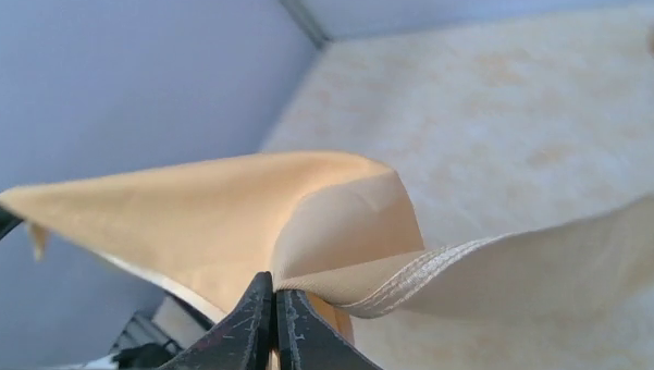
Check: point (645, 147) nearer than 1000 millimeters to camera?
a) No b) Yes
b
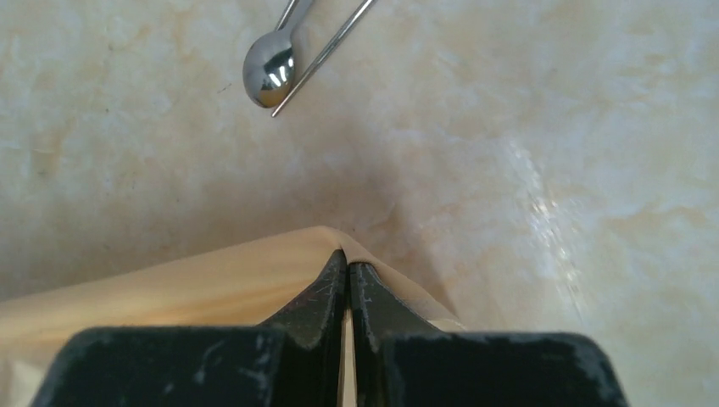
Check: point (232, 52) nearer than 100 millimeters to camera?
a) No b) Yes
a
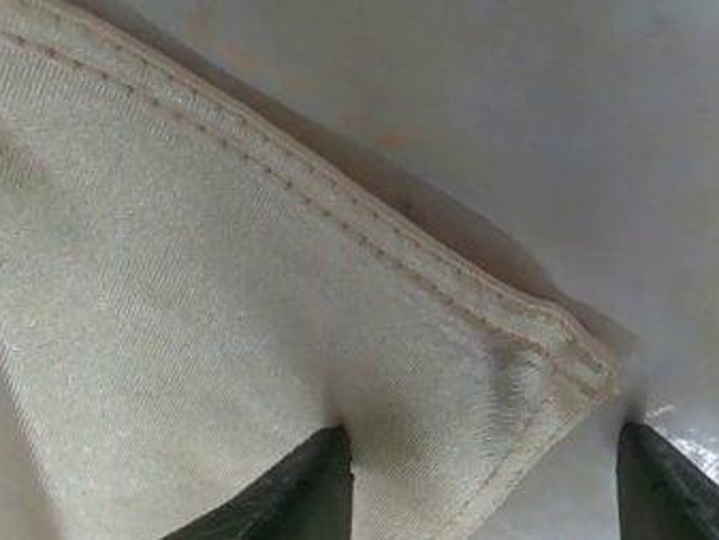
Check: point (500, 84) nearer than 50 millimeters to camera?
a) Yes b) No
b
